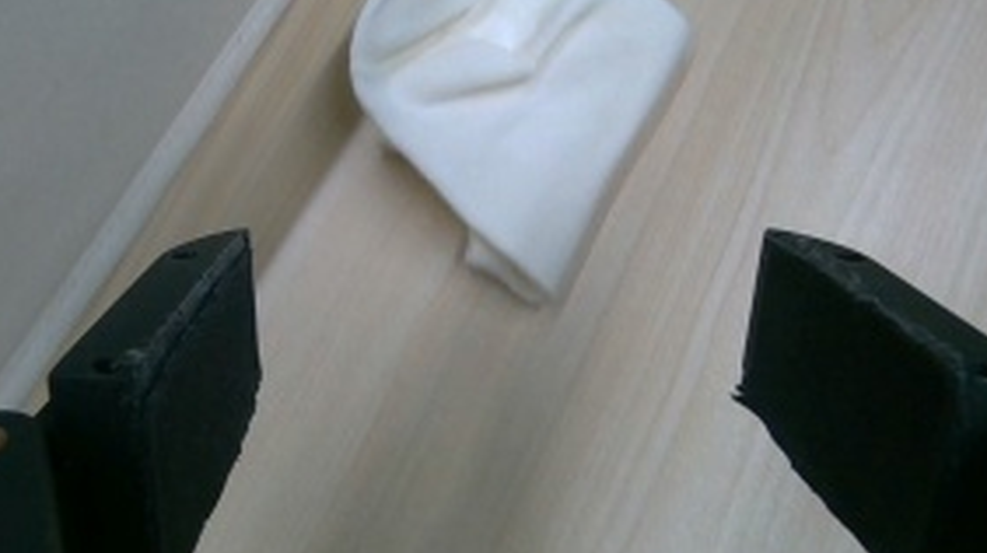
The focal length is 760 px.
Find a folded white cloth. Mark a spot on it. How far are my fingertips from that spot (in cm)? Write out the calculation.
Where the fingertips would meet: at (502, 278), depth ≈ 11.4 cm
Folded white cloth: at (519, 85), depth ≈ 19.9 cm
Ahead = object depth - fingertip depth = 19.9 - 11.4 = 8.5 cm
Right of the fingertips ≈ 1.2 cm
Down from the fingertips ≈ -4.5 cm
Distance = √(ahead² + right² + down²) = √(8.5² + 1.2² + (-4.5)²) = 9.7 cm
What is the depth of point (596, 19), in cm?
20.2
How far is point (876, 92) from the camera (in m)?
0.212
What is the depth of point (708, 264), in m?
0.198
